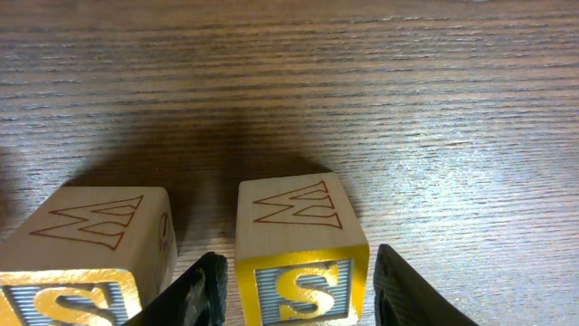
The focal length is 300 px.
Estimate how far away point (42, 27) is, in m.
0.064
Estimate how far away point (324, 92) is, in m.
0.078
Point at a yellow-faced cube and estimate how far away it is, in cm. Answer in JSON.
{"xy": [302, 252], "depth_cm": 6.4}
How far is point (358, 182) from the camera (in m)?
0.093
